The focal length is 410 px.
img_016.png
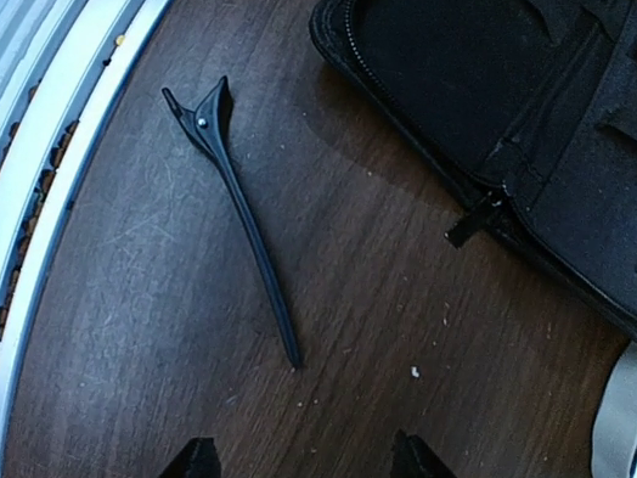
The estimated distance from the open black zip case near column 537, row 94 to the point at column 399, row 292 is 110 millimeters.
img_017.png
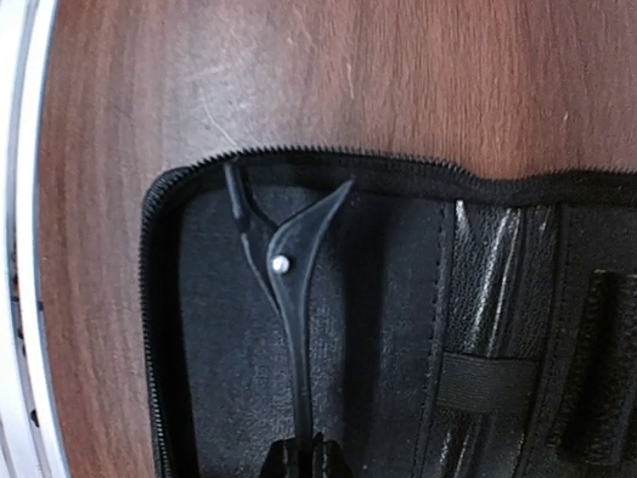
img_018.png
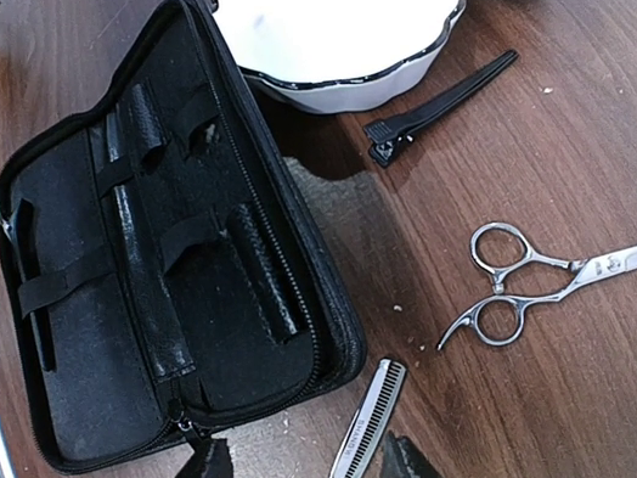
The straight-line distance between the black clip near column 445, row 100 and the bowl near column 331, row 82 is 69 millimeters.
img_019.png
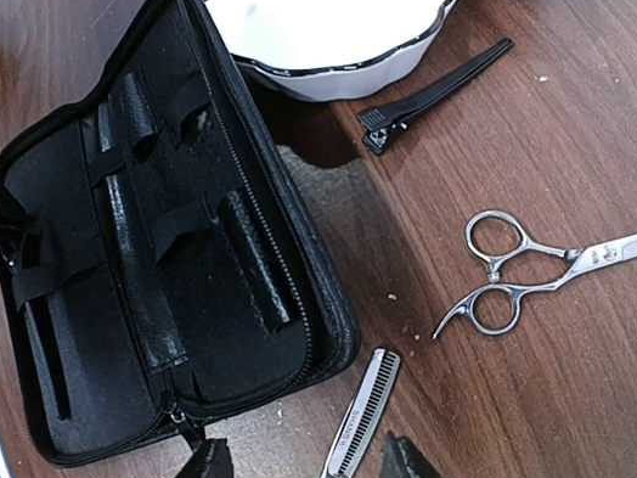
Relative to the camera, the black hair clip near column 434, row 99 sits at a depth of 200 millimeters.
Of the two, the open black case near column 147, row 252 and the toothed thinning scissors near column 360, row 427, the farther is the open black case.
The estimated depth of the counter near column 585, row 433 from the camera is 155 millimeters.
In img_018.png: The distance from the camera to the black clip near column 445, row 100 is 205 millimeters.
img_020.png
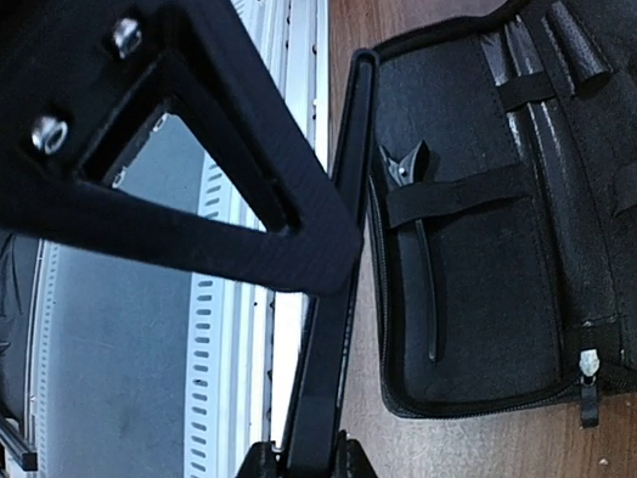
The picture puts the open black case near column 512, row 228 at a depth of 187 millimeters.
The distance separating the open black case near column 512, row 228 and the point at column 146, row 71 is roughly 176 millimeters.
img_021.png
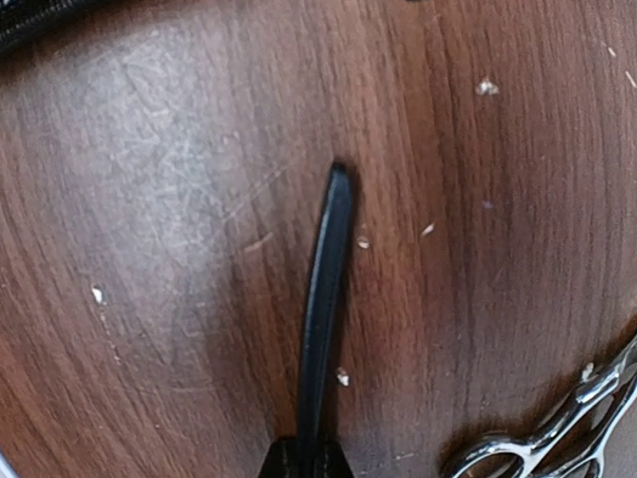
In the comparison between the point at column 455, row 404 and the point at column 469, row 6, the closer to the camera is the point at column 469, row 6.
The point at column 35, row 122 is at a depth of 66 millimeters.
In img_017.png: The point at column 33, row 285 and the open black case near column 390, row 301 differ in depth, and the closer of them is the open black case near column 390, row 301.
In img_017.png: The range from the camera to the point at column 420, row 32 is 112 millimeters.
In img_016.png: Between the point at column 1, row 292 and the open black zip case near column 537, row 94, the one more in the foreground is the point at column 1, row 292.
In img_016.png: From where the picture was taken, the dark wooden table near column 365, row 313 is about 159 millimeters away.
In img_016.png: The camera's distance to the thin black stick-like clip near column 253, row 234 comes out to 152 millimeters.
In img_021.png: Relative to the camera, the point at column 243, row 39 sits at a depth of 63 millimeters.
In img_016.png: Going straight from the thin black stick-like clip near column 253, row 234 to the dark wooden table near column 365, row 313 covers 53 millimeters.
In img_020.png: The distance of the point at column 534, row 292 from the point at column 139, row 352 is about 326 millimeters.
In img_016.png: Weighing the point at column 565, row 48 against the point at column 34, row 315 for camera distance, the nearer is the point at column 34, row 315.
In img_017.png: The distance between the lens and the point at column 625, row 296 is 87 millimeters.
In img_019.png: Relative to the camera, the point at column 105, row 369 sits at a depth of 191 millimeters.
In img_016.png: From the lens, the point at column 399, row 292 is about 161 millimeters away.
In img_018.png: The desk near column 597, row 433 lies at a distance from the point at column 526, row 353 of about 59 millimeters.
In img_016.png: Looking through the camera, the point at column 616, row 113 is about 162 millimeters away.
